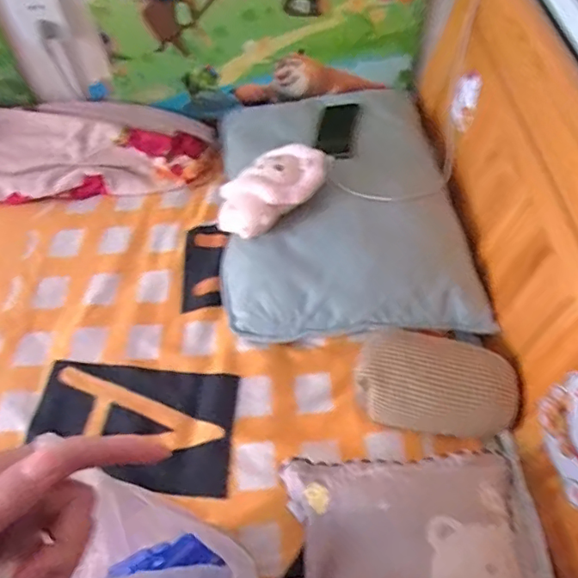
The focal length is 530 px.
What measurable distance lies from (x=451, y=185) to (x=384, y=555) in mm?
619

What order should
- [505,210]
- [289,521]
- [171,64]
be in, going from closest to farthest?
[289,521], [505,210], [171,64]

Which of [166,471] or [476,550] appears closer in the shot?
[476,550]

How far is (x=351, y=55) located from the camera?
3.575 feet

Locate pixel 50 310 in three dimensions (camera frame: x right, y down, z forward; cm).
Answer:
(-41.5, 3.8, 92.2)

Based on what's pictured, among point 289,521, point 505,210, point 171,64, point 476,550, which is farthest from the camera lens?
point 171,64

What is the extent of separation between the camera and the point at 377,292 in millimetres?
806

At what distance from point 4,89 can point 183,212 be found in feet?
1.597

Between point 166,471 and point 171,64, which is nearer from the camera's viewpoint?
point 166,471

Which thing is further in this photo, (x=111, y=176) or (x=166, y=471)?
(x=111, y=176)

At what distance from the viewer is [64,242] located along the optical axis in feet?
3.308

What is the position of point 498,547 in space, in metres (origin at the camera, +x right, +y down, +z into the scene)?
(0.245, 0.302, 0.620)

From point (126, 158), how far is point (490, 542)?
3.008 ft

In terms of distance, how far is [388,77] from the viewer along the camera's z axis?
1.122 m

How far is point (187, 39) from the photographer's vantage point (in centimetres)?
103.2

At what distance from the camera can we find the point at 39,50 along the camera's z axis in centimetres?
106.4

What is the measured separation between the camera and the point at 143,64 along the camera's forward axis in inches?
42.19

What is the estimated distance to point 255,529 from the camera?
2.335 ft

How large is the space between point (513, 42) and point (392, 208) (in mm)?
294

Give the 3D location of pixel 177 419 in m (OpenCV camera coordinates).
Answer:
(-0.168, 0.197, 0.801)

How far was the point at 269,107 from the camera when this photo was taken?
1.147 metres

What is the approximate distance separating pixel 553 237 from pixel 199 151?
2.389 ft

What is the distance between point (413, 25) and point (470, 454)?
806 mm
